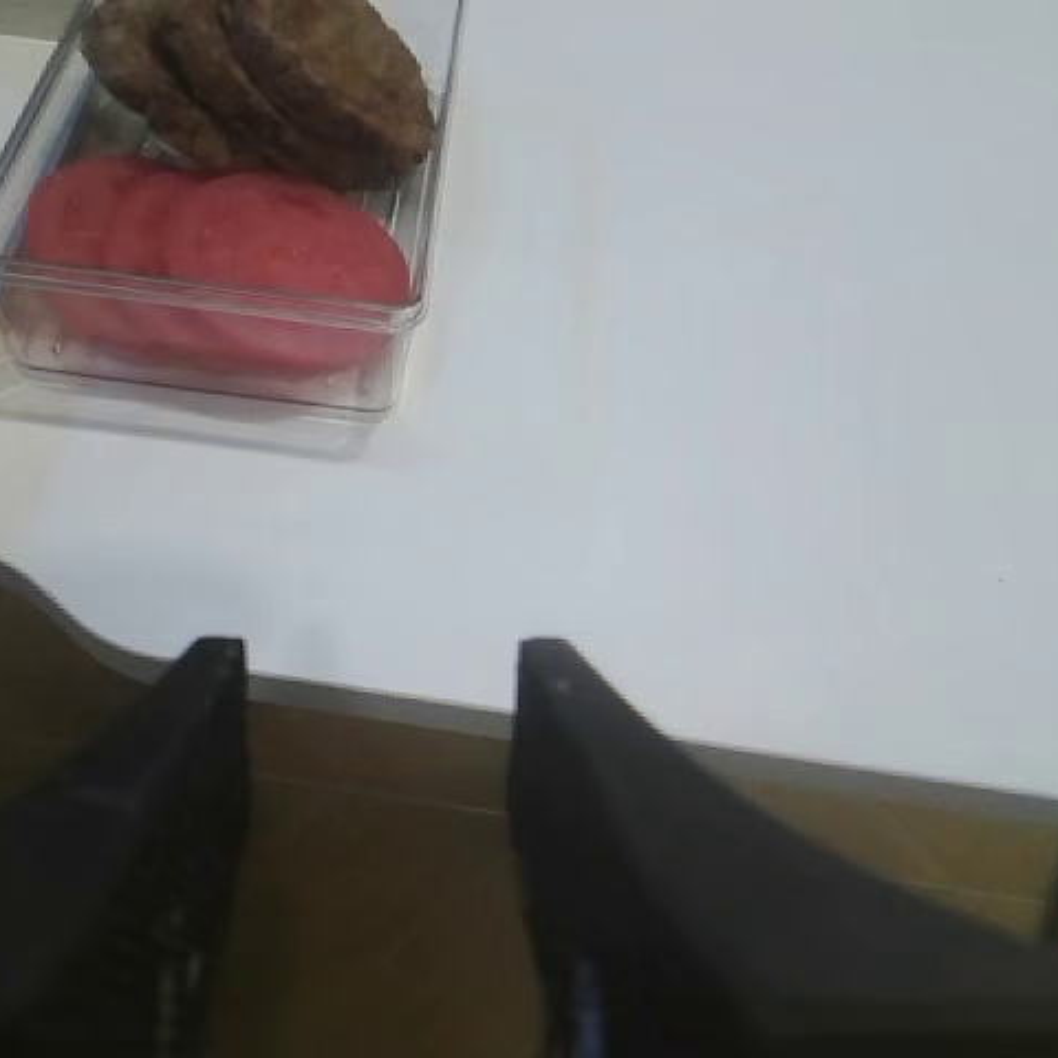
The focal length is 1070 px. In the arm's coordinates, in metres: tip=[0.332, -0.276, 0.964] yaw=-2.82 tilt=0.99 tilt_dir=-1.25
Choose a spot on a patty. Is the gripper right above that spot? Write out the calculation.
Patty: pixel (333, 67)
Spot straight below the gripper: (384, 1028)
Error right in the image ≈ -0.017 m
Error up in the image ≈ 0.293 m
Image right, in the arm's axes = (cos(yaw), sin(yaw)) = (cos(-2.82), sin(-2.82)) = (-0.949, -0.316)
Image up, in the arm's axes = (-sin(yaw), cos(yaw)) = (0.316, -0.949)
Move = error right · image right + error up · image up = -0.017 · (-0.949, -0.316) + 0.293 · (0.316, -0.949) = (0.109, -0.273) m
New position = tip + move = (0.332, -0.276) + (0.109, -0.273) = (0.441, -0.549) m
Length of the move = √(0.109² + (-0.273)²) = 0.294 m
Lined up (within 0.02 m)? 0.294 ≥ 0.02, so no
